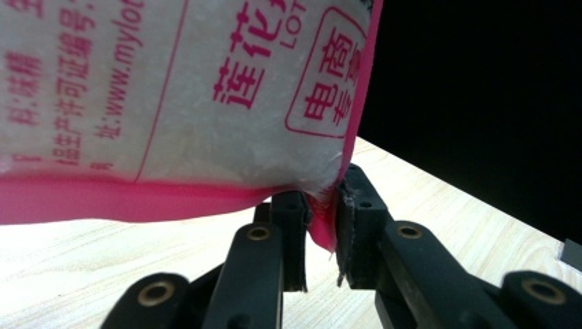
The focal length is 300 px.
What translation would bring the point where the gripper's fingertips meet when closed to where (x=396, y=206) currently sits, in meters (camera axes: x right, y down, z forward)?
(0.084, 0.030, 0.152)

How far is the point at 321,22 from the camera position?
6.4cm

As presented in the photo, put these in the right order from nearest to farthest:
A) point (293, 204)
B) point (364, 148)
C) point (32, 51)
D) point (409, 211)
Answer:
point (32, 51) → point (293, 204) → point (409, 211) → point (364, 148)

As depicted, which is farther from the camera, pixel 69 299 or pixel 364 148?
pixel 364 148

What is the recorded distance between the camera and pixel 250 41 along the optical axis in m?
0.061

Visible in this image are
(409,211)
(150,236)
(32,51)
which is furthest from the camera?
(409,211)

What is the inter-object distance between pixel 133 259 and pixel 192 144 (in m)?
0.132

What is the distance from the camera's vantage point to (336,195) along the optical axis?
89 mm

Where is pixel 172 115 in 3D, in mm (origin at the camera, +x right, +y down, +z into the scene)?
(-25, -10, 63)

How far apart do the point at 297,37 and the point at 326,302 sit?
149 millimetres

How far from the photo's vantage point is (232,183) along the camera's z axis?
0.078 m

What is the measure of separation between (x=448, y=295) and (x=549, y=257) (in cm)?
27.1

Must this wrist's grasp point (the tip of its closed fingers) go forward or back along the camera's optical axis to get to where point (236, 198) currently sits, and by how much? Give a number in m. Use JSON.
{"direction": "back", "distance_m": 0.032}

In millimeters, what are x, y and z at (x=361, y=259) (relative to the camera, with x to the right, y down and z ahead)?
(19, 25, 79)

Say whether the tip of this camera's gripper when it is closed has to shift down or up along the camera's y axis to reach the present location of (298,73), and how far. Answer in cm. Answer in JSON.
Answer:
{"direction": "up", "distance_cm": 2.8}

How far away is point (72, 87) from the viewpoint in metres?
0.055

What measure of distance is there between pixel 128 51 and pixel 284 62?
0.101 feet

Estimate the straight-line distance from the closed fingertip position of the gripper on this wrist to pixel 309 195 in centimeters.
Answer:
2.5

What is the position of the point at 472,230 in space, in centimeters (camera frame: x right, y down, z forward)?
(15.7, 5.7, 25.5)

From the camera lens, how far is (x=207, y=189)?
0.078m

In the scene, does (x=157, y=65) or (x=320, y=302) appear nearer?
(x=157, y=65)

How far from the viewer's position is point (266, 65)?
0.064 metres

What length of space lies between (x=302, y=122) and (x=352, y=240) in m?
0.033

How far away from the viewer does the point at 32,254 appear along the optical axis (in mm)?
158

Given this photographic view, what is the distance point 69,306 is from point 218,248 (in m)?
0.077

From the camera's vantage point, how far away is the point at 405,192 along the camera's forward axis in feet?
0.949
